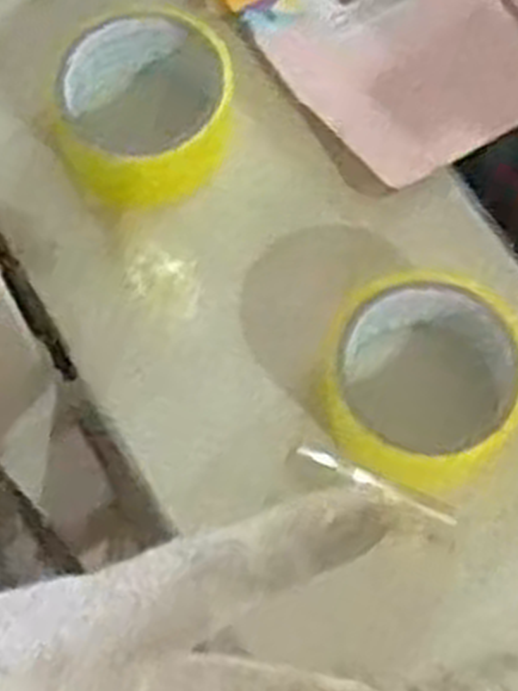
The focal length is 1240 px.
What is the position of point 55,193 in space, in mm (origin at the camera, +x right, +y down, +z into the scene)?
(-102, -76, 624)

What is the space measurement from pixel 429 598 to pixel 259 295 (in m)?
0.166

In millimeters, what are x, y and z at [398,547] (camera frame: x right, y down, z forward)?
(64, 92, 570)

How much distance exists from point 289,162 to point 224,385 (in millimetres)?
123

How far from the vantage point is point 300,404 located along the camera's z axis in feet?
1.937

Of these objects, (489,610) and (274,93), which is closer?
(489,610)

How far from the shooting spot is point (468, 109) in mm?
647

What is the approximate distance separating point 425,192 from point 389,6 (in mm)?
114

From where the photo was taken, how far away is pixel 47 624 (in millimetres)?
281

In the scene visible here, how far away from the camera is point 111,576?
290 millimetres

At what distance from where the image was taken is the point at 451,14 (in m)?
0.670

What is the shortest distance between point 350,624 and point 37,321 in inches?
8.56

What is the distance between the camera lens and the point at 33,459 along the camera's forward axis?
0.714 m

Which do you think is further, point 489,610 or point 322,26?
point 322,26

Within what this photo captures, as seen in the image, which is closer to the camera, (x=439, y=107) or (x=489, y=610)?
(x=489, y=610)

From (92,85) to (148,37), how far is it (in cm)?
3.8

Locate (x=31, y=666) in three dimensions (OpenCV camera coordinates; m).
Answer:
(-0.050, 0.070, 0.277)

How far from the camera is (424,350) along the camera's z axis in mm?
600

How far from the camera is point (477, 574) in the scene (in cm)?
57.2

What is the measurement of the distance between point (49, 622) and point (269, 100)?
1.360 feet

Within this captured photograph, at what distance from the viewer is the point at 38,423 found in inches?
27.09
